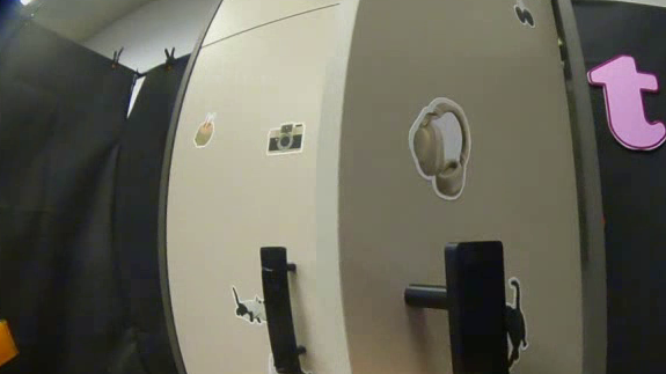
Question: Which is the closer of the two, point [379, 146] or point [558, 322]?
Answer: point [379, 146]

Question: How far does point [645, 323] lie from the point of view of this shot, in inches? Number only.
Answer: 22.4

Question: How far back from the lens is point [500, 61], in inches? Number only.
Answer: 8.8

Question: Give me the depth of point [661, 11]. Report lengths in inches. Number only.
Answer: 27.2

